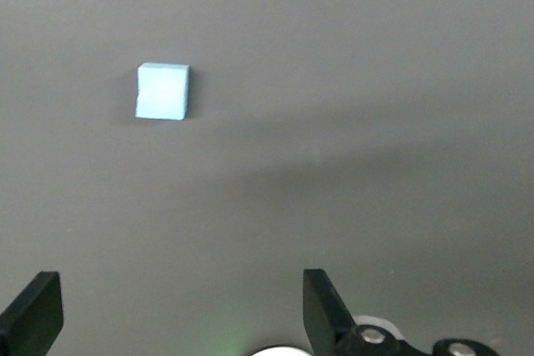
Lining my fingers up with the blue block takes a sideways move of 0.049m to the left.
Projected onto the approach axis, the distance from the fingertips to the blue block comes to 0.359m.
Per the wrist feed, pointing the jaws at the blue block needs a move up.
